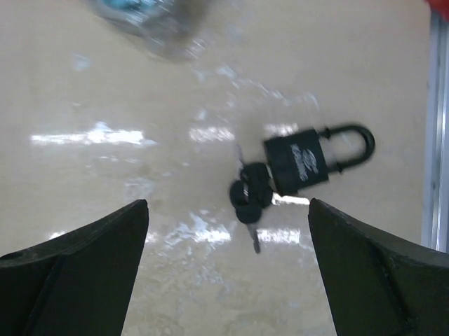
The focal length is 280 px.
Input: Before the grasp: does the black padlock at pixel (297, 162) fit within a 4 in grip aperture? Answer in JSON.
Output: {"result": true}
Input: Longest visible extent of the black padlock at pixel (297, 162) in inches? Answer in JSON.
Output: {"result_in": 4.0}
